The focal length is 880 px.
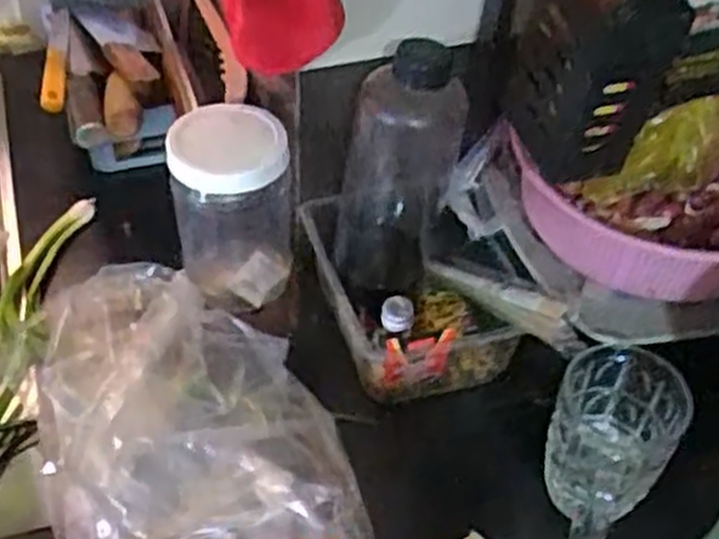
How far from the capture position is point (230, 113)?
67.9cm

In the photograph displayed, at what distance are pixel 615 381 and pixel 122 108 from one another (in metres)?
0.452

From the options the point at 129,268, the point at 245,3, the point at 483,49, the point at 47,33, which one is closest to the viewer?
the point at 245,3

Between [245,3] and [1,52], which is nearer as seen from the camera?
[245,3]

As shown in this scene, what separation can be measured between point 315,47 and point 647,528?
1.476 feet

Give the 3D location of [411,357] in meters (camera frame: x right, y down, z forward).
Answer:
(0.037, 0.063, 0.629)

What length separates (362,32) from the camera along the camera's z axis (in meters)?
0.632

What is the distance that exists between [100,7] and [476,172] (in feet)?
1.704

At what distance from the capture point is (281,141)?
2.129ft

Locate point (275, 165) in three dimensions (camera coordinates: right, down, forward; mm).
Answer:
(-61, -75, 636)

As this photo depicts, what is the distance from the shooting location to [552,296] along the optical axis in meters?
0.625

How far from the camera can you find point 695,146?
2.120ft

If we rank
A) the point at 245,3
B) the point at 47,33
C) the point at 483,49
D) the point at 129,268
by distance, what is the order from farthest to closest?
1. the point at 47,33
2. the point at 129,268
3. the point at 483,49
4. the point at 245,3

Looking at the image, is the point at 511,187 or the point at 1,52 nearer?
the point at 511,187

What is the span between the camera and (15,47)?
1.003 m

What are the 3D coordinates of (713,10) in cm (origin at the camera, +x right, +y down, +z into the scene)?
(20.9, -15.3, 52.1)

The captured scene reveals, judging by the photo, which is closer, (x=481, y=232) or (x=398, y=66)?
(x=398, y=66)

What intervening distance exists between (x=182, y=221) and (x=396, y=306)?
0.202m

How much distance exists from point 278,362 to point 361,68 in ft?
0.762

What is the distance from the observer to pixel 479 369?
0.692m

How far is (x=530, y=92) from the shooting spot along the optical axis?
51.5cm

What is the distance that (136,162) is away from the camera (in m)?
0.850

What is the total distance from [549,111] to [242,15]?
0.704ft
